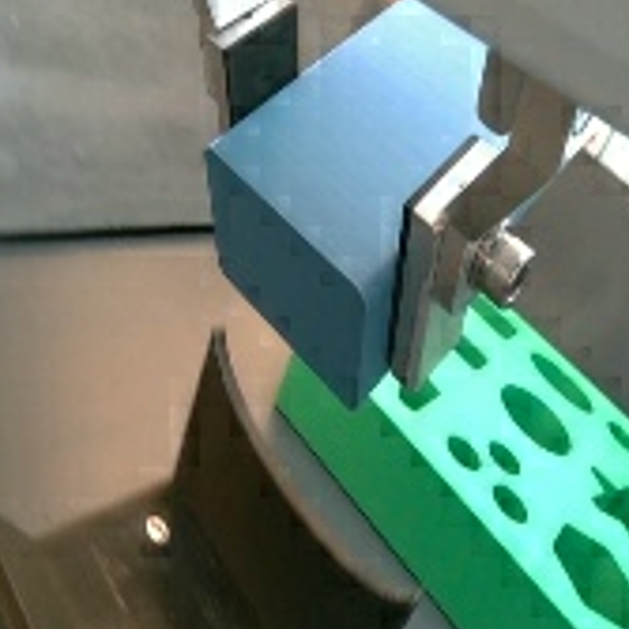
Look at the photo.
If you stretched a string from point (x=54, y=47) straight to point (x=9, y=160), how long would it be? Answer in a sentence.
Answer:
A straight line from point (x=54, y=47) to point (x=9, y=160) would be 72 millimetres long.
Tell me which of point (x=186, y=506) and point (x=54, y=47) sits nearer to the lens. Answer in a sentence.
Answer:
Between point (x=54, y=47) and point (x=186, y=506), the nearer to the camera turns out to be point (x=186, y=506).
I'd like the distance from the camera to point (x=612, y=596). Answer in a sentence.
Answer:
Seen from the camera, point (x=612, y=596) lies at a depth of 315 millimetres.
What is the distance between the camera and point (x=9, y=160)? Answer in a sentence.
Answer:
From where the picture was taken, point (x=9, y=160) is about 362 millimetres away.
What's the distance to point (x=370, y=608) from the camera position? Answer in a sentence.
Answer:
The camera sees point (x=370, y=608) at a depth of 211 millimetres.
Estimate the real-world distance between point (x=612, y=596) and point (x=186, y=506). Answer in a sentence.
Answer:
Taking depth into account, point (x=612, y=596) and point (x=186, y=506) are 234 millimetres apart.
